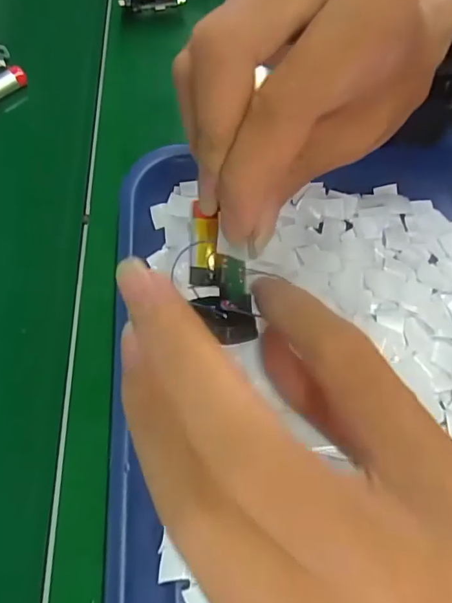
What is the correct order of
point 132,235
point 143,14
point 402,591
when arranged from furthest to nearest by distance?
point 143,14 → point 132,235 → point 402,591

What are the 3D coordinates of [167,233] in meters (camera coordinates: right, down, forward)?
(-0.040, -0.047, 0.292)

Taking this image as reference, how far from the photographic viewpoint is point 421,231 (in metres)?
0.305

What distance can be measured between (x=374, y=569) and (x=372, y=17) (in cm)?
12.9

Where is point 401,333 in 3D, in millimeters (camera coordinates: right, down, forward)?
(103, 15, 284)

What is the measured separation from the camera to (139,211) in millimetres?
278

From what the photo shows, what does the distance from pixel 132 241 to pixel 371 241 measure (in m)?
0.156

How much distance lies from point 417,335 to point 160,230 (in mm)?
169

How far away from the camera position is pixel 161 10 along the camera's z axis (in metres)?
0.329

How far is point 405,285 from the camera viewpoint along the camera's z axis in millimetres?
292

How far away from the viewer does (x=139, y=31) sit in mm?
340

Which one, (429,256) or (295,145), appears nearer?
(295,145)

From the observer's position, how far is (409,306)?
0.290 m

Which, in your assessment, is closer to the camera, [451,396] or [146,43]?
[451,396]

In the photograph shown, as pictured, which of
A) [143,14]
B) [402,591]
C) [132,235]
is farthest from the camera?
[143,14]

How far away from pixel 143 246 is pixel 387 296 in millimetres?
155

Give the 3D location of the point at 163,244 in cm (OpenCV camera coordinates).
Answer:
(-4.2, -3.9, 29.0)

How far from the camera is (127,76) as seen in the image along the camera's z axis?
12.94 inches

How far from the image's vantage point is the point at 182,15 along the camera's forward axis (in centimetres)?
34.0

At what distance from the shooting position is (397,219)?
1.004 ft

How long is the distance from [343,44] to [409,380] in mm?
217

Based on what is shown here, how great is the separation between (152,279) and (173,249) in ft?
0.592

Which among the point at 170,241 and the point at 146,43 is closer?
the point at 170,241
